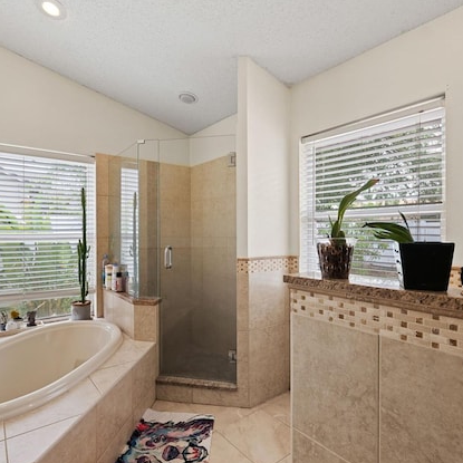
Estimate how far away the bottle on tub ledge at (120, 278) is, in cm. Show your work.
Edge pixels: (119, 264), (121, 292)
Actual size ≈ 24.1 cm
Size in pixels = √((121 − 119)² + (292 − 264)²) = 28 px
Focal length ≈ 300 px
Depth = focal length × actual size ÷ size in pixels = 300 × 24.1 ÷ 28 = 258.2 cm
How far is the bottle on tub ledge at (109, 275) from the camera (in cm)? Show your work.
Edge pixels: (109, 264), (107, 289)
Actual size ≈ 23.0 cm
Size in pixels = √((109 − 107)² + (289 − 264)²) = 25 px
Depth = focal length × actual size ÷ size in pixels = 300 × 23.0 ÷ 25 = 276.0 cm
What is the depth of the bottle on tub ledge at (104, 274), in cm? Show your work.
Edge pixels: (106, 253), (104, 288)
Actual size ≈ 32.4 cm
Size in pixels = √((106 − 104)² + (288 − 253)²) = 35 px
Depth = focal length × actual size ÷ size in pixels = 300 × 32.4 ÷ 35 = 277.7 cm
